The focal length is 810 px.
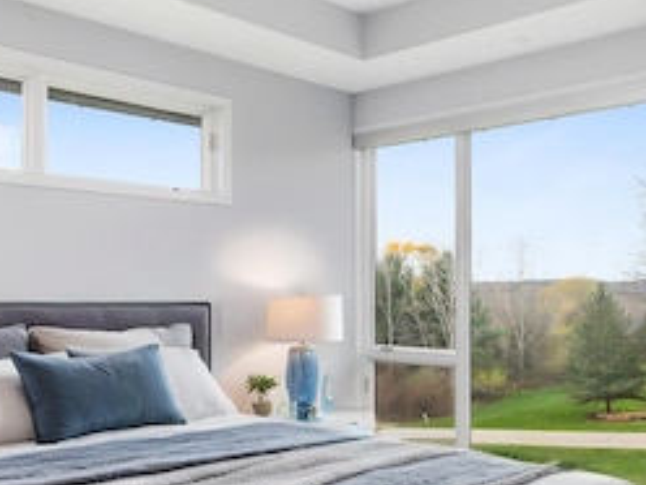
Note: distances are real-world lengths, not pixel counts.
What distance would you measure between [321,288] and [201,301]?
978mm

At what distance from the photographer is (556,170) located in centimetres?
489

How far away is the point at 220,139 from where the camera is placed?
15.9ft

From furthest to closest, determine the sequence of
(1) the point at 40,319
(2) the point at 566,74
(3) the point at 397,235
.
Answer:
(3) the point at 397,235 > (2) the point at 566,74 > (1) the point at 40,319

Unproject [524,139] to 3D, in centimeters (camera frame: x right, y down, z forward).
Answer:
(123, -61, 502)

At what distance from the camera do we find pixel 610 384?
465 centimetres

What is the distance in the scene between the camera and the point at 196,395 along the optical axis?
12.1ft

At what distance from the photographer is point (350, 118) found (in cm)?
566

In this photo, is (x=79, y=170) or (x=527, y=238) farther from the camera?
(x=527, y=238)

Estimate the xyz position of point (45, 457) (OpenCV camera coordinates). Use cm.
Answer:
(-92, 71, 263)

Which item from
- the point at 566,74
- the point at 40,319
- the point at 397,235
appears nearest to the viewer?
the point at 40,319

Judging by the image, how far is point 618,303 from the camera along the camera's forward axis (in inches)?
180

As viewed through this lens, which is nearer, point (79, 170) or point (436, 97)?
point (79, 170)

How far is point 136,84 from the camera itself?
14.5ft

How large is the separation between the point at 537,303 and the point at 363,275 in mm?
1256

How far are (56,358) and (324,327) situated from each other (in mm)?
1808

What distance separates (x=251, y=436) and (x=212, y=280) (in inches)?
69.0

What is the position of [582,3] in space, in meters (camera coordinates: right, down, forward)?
(1.24, -1.13, 4.00)

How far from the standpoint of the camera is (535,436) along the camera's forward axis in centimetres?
500

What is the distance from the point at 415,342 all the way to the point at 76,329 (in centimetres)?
238

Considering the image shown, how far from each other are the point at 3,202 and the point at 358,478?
2.30 m

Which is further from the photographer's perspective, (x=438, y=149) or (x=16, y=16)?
(x=438, y=149)

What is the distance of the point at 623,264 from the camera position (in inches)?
180
